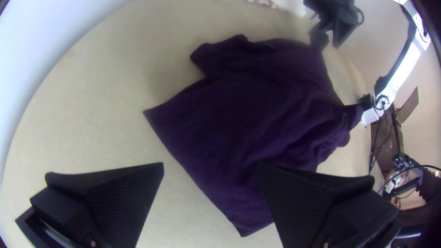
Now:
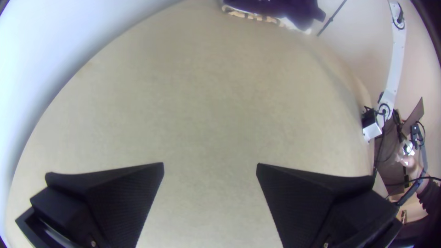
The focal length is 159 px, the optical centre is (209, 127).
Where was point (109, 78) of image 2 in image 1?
[91, 64]
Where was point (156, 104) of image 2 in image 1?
[141, 88]
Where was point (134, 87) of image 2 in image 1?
[117, 71]
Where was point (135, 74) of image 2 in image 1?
[118, 57]
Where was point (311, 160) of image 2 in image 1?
hidden
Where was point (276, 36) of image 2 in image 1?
[269, 18]
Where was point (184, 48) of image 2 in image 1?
[171, 29]
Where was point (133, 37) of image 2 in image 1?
[117, 21]
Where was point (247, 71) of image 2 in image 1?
hidden
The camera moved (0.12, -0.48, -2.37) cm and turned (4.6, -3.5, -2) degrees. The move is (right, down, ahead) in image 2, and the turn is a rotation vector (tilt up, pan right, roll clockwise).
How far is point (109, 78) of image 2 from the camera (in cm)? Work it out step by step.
Match in image 1: (91, 64)
Lens distortion: too large to triangulate
Depth by eye: about 22.7 cm
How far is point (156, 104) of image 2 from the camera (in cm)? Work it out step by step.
Match in image 1: (141, 88)
Lens distortion: too large to triangulate
Depth by eye: about 22.5 cm
